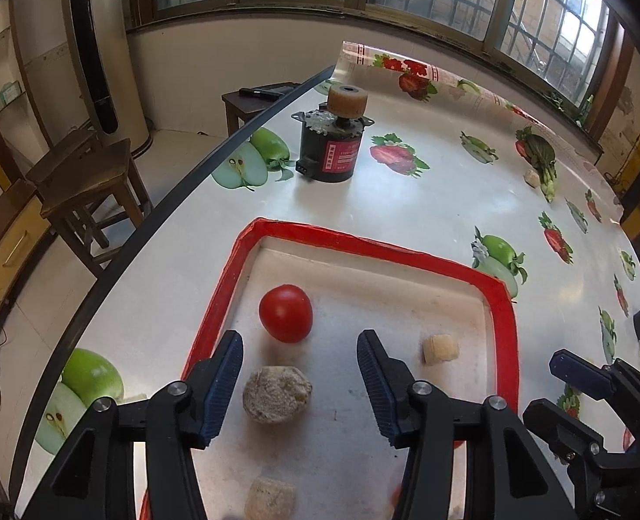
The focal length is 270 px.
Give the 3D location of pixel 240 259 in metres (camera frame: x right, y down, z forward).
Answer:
(-0.051, 0.000, 0.167)

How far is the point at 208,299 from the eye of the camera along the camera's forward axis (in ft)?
0.557

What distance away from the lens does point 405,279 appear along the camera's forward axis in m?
0.197

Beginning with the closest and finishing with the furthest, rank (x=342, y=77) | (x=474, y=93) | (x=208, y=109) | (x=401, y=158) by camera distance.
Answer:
(x=401, y=158) < (x=474, y=93) < (x=342, y=77) < (x=208, y=109)

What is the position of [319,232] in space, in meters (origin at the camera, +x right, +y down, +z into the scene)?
(0.000, -0.019, 0.180)

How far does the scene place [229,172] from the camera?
0.724ft

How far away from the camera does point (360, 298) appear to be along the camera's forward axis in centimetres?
18.6

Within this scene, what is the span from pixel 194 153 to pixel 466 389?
5.775 feet

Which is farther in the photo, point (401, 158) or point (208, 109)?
point (208, 109)

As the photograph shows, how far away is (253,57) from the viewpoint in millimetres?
1073

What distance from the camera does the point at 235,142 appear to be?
24.1cm

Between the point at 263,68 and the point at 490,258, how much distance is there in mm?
1406

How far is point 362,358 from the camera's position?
0.111 metres

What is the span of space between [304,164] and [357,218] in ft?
0.230

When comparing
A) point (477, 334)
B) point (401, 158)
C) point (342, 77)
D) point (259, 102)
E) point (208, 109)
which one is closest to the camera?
point (477, 334)

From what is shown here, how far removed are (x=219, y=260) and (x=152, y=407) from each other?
136mm

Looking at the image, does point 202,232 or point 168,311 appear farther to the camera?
point 202,232

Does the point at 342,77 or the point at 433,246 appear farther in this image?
the point at 342,77

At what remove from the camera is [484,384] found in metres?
0.160

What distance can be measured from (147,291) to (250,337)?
0.077 meters

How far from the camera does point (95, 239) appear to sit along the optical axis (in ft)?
3.061

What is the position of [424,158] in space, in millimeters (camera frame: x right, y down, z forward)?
(135, -130, 311)

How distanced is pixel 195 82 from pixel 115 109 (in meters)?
0.528
